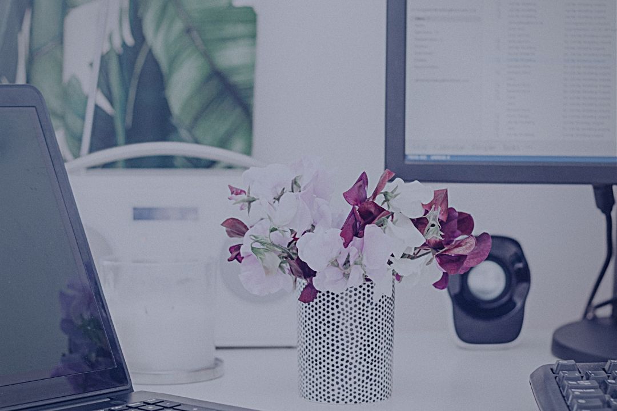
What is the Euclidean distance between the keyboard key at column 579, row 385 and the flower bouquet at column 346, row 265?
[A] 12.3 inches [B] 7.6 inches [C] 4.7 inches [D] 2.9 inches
B
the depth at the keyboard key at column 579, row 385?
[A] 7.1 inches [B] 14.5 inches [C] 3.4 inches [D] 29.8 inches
D
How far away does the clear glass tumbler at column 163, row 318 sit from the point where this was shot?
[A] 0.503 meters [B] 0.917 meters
B
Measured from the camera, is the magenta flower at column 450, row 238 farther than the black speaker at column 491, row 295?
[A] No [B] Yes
A
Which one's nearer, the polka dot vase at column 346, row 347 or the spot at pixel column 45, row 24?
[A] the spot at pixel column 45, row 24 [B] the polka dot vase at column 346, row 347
B
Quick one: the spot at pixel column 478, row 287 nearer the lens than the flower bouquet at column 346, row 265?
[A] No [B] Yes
A
